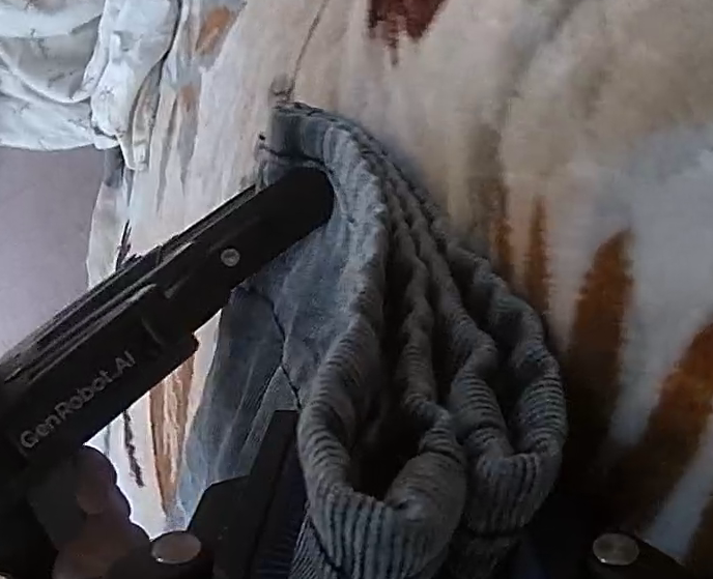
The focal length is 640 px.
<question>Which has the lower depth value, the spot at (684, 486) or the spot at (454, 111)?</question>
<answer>The spot at (684, 486)</answer>
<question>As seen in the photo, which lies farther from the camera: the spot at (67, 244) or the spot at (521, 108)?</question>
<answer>The spot at (67, 244)</answer>
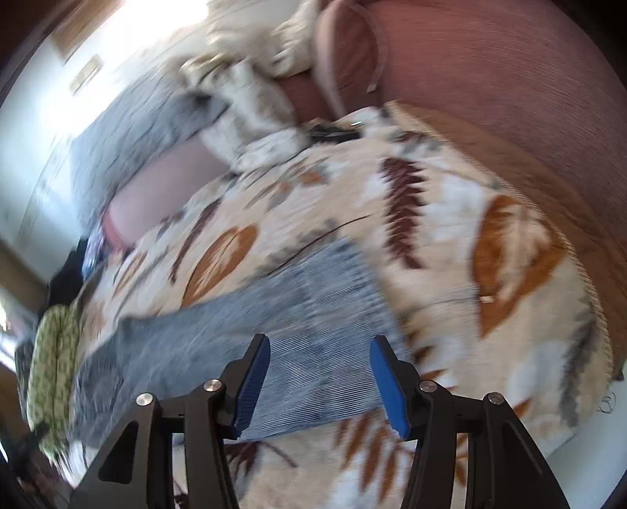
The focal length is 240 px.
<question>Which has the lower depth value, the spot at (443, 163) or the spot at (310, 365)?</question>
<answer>The spot at (310, 365)</answer>
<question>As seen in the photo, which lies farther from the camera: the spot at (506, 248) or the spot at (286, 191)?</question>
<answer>The spot at (286, 191)</answer>
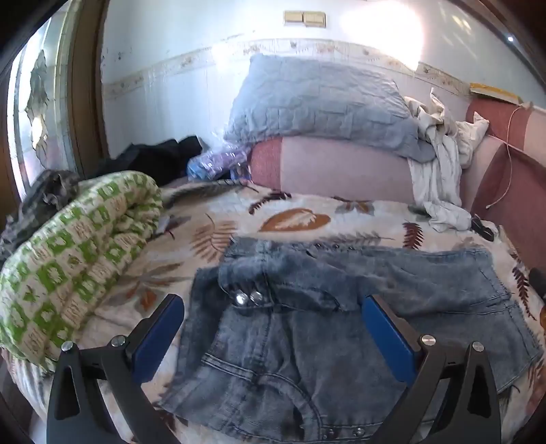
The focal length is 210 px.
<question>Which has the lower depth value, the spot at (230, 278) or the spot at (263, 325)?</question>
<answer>The spot at (263, 325)</answer>
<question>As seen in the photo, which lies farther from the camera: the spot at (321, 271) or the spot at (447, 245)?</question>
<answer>The spot at (447, 245)</answer>
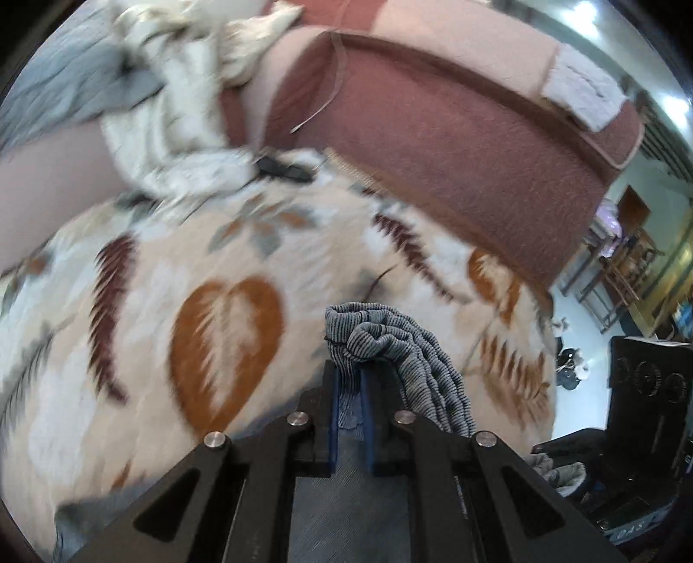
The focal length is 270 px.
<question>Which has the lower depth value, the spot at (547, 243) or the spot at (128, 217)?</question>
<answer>The spot at (128, 217)</answer>
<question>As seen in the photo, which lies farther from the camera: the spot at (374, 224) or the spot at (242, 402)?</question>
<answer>The spot at (374, 224)</answer>
